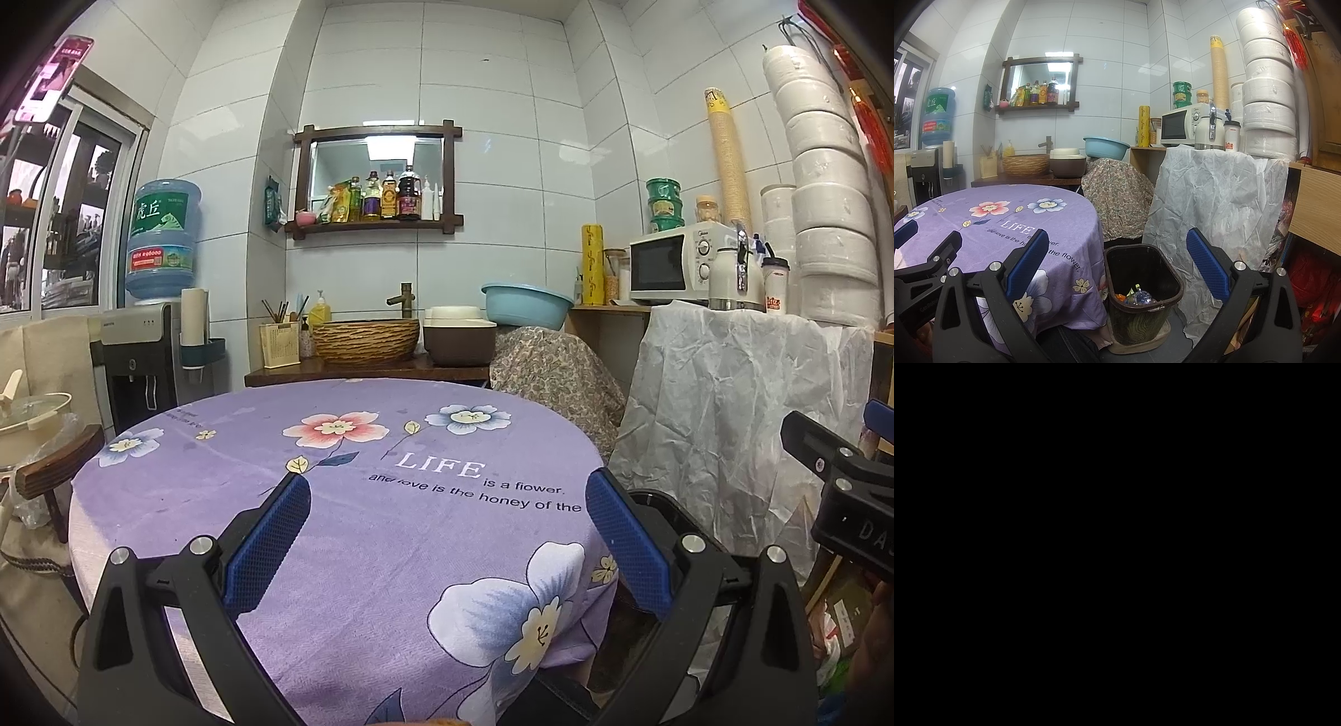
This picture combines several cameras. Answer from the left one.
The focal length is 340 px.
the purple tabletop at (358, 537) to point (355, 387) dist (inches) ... 21.3
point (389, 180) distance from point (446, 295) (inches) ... 22.3
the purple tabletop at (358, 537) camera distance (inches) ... 9.9
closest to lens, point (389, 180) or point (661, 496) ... point (661, 496)
